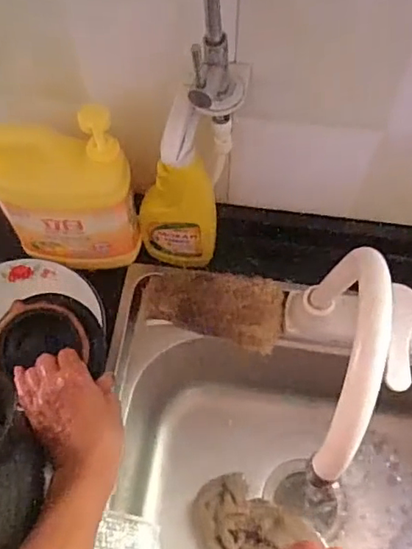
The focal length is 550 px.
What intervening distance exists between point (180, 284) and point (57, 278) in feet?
0.495

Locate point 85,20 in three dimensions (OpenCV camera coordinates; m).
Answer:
(-0.106, -0.224, 0.477)

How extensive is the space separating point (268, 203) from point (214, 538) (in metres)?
0.427

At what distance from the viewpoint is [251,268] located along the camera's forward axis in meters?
0.693

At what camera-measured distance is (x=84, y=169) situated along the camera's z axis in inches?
20.81

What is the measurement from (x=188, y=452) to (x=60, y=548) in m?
0.368

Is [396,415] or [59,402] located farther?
[396,415]

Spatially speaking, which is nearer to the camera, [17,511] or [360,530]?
[17,511]

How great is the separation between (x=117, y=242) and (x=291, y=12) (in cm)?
30.0

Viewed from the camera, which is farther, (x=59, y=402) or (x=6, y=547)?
(x=59, y=402)

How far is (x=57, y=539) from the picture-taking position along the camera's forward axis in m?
0.389

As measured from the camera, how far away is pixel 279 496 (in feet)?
2.436

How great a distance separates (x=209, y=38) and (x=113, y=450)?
344 mm

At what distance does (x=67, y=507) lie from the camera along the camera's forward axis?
41.0 cm

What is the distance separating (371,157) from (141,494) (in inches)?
19.95

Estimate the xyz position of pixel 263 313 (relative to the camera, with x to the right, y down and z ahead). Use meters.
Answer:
(0.064, 0.043, 0.612)

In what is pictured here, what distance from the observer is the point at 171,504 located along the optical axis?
0.723 m

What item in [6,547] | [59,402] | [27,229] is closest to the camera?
[6,547]

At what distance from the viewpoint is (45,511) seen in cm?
41.2

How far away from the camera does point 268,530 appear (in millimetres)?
714

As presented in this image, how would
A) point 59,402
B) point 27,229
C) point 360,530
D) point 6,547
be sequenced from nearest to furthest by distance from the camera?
point 6,547
point 59,402
point 27,229
point 360,530

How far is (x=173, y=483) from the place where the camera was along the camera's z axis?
2.397ft

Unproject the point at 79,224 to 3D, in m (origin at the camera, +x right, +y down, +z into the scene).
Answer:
(-0.137, -0.054, 0.584)
